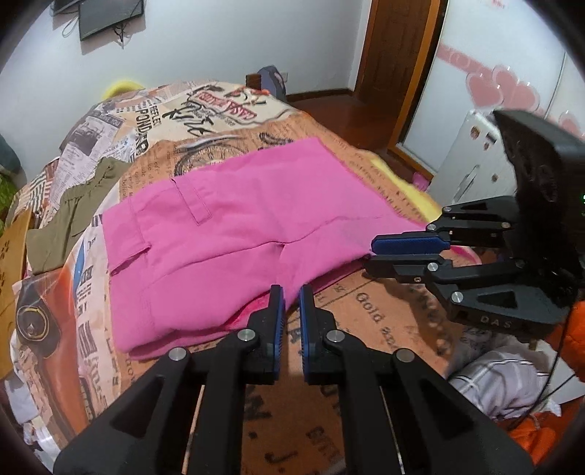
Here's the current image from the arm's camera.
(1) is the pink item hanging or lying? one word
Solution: lying
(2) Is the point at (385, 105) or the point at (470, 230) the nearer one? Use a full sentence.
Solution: Of the point at (385, 105) and the point at (470, 230), the camera is closer to the point at (470, 230).
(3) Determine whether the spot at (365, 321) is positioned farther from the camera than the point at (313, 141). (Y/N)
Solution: N
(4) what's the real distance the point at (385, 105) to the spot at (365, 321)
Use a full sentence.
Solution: The spot at (365, 321) lies at a distance from the point at (385, 105) of about 2.295 m.
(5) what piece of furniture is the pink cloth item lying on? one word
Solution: bed
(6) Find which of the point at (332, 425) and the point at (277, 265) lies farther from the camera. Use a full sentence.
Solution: Comparing how far the point at (332, 425) and the point at (277, 265) are from the camera, the farther is the point at (277, 265).
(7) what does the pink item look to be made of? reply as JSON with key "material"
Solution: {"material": "fabric"}
